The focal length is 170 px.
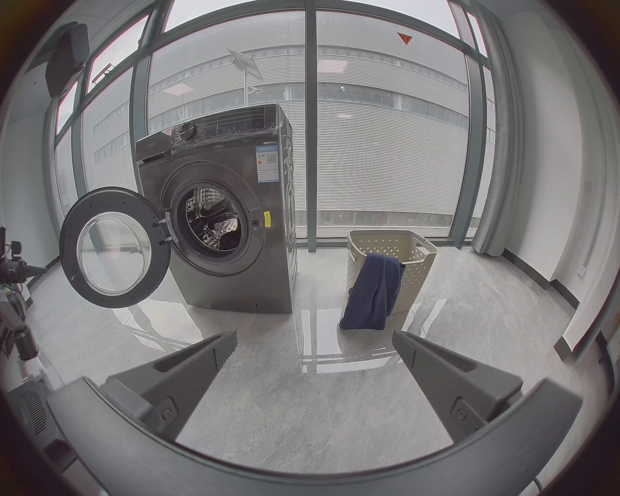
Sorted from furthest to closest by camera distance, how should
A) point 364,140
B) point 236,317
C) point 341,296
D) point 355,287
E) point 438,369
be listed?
point 364,140
point 341,296
point 236,317
point 355,287
point 438,369

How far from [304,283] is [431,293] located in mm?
779

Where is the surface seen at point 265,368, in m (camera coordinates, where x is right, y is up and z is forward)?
(-0.170, -0.458, 0.535)

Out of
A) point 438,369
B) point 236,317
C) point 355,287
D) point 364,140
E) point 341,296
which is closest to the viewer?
point 438,369

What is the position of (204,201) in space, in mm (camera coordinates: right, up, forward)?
(-586, 257, 815)

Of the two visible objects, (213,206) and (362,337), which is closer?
(362,337)

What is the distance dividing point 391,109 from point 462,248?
150.4cm

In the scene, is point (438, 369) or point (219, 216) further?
point (219, 216)

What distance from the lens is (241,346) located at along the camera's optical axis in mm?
615

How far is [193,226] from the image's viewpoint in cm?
75.0

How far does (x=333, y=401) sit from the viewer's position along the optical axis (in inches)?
16.94

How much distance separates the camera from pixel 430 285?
3.044 ft

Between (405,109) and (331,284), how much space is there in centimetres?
142.4

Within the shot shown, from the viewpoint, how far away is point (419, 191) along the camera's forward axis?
1.281 meters

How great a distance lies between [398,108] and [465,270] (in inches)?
54.08

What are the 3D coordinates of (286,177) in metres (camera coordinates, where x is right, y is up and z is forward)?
(-0.084, 0.245, 0.556)

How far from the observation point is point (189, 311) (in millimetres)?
754

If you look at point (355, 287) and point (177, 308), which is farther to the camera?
point (177, 308)

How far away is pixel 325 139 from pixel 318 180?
1.002ft

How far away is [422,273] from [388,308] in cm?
21.3

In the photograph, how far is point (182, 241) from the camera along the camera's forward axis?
0.590 metres

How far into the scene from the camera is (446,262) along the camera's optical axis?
116.0 cm

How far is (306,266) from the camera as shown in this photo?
3.774 feet
